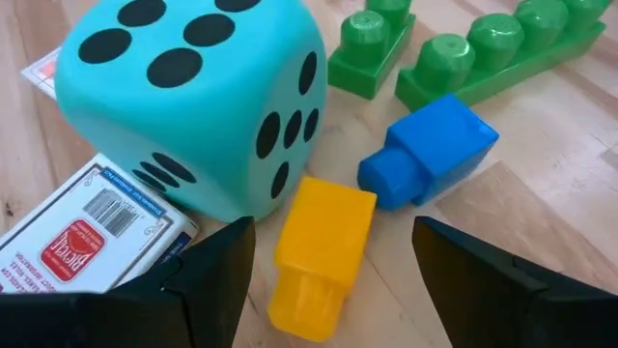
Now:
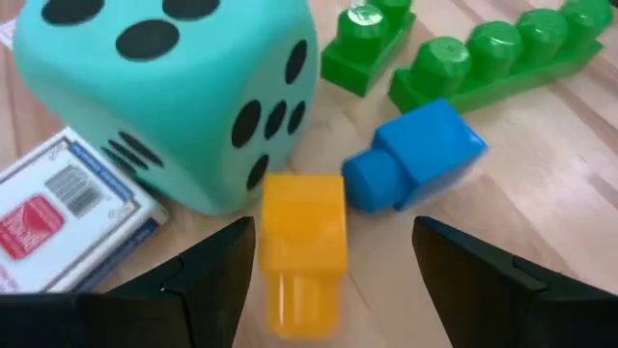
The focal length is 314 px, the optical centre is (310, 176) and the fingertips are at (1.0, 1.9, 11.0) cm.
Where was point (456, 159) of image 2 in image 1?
[469, 149]
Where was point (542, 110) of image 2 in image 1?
[550, 95]
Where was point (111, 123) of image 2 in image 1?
[144, 146]
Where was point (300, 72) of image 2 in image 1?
[312, 82]
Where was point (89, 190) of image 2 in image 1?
[124, 211]
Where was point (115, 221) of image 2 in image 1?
[150, 238]
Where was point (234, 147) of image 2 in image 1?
[258, 158]
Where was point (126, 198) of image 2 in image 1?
[159, 215]
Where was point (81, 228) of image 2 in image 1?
[120, 246]
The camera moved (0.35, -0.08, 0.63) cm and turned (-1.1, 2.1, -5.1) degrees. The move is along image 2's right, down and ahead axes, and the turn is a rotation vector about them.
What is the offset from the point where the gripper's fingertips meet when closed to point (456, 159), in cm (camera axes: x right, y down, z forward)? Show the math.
In image 1: (469, 149)
Lens distortion: small
Corrected for the turn = (469, 149) rotated by (1.1, -2.1, 5.1) degrees = (457, 157)
Parallax in y = 157 - 159 = -2 px, too small to triangulate
Estimated depth ≈ 12.9 cm
Right of the camera = (x - centre x) × depth / focal length = (456 - 310) × 12.9 / 314 = 6.0 cm
Down from the camera = (y - centre y) × depth / focal length = (159 - 176) × 12.9 / 314 = -0.7 cm
From the fingertips = (right, down, depth) - fingertips = (6.0, -0.7, 12.9) - (1.0, 1.9, 11.0) = (5.0, -2.6, 1.9) cm
Between the fingers? no
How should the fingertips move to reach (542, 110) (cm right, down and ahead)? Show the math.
In image 1: (550, 95)
Lens distortion: small
Corrected for the turn = (550, 95) rotated by (1.1, -2.1, 5.1) degrees = (540, 112)
Parallax in x = 540 - 542 = -2 px, too small to triangulate
Estimated depth ≈ 18.2 cm
Right of the camera ≈ 13.6 cm
Down from the camera ≈ -3.9 cm
From the fingertips = (right, down, depth) - fingertips = (13.6, -3.9, 18.2) - (1.0, 1.9, 11.0) = (12.6, -5.8, 7.2) cm
Between the fingers? no
